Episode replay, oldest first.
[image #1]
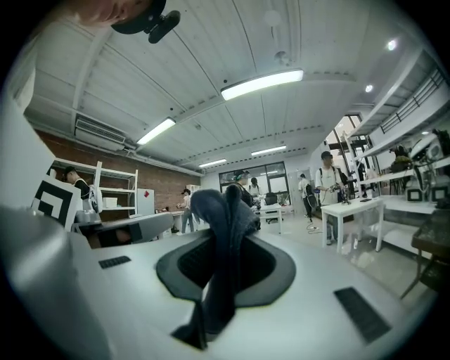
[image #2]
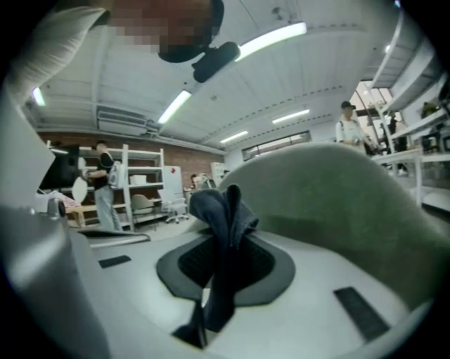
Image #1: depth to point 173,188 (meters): 4.26
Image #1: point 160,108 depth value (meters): 1.71
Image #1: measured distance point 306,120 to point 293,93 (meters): 1.25
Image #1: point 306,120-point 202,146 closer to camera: point 306,120
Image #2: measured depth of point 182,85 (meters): 1.75
